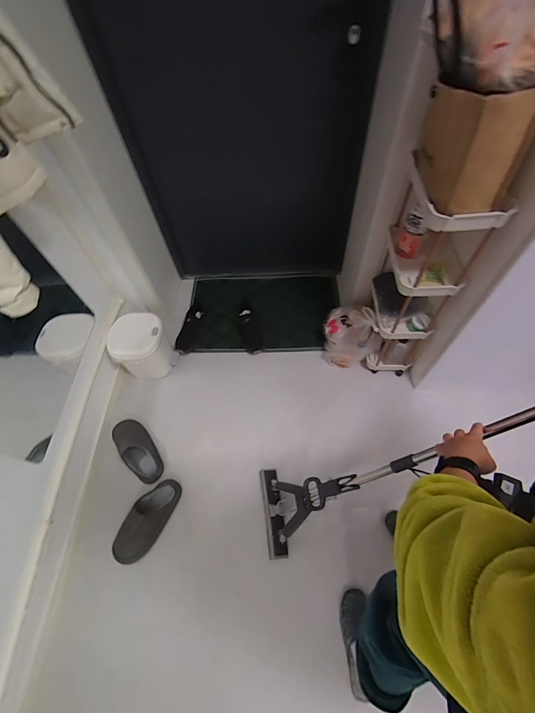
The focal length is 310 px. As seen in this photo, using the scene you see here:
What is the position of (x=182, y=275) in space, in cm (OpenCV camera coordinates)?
(-46.5, -44.3, 171.4)

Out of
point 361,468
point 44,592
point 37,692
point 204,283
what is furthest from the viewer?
point 204,283

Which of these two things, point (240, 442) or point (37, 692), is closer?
point (37, 692)

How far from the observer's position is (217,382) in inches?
58.79

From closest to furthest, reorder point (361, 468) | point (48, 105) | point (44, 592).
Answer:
point (48, 105)
point (44, 592)
point (361, 468)

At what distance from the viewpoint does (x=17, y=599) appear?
965mm

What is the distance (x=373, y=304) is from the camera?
1.262 m

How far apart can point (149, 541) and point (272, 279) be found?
1.327 metres

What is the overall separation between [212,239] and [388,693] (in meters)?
1.694

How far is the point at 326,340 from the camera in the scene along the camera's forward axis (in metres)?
1.392

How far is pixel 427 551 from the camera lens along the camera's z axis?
27.3 centimetres

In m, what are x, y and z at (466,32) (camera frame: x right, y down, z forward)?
(0.329, -0.538, 0.526)

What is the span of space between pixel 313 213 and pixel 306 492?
117.0 cm

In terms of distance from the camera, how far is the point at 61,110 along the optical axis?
63.3 centimetres

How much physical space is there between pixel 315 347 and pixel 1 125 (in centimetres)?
118.9

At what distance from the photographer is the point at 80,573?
1080mm

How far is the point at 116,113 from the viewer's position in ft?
3.545

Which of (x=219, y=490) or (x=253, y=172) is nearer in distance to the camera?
(x=253, y=172)

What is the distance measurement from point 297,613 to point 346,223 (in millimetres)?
1647

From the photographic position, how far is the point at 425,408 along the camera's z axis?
1360 mm

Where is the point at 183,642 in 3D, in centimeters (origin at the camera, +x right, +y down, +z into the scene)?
(-28.6, 96.9, 106.6)

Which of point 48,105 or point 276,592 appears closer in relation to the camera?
point 48,105

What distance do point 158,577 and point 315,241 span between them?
161.2 centimetres
